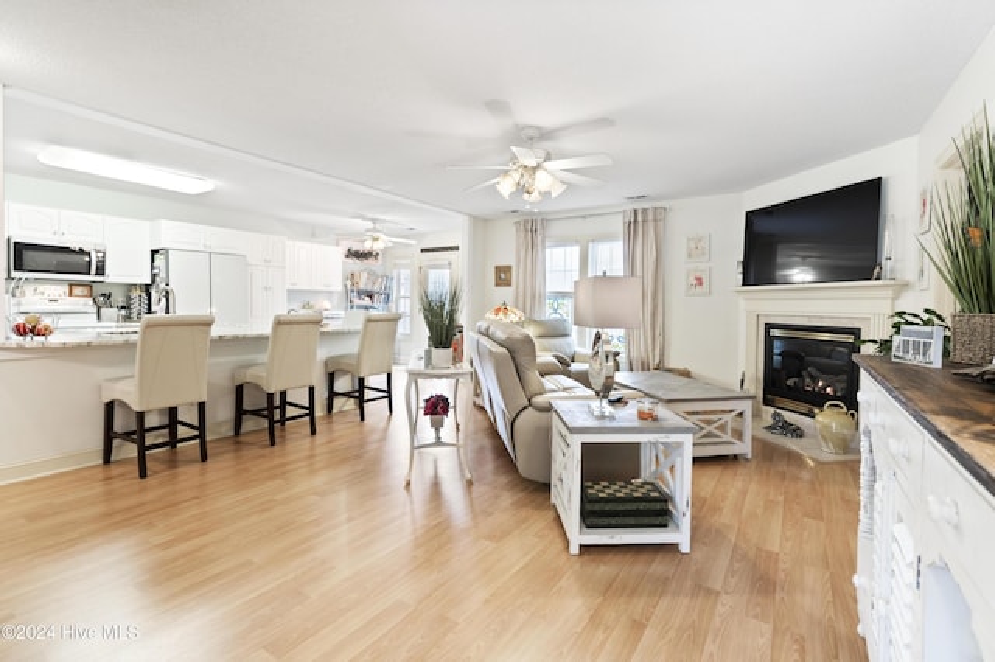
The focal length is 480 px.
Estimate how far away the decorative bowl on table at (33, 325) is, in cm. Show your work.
Opposite edges: (11, 329), (55, 329)
Physical size ≈ 28.0 cm
Apparent size = 55 − 11 = 44 px
Depth = focal length × physical size ÷ apparent size = 480 × 28.0 ÷ 44 = 305.5 cm
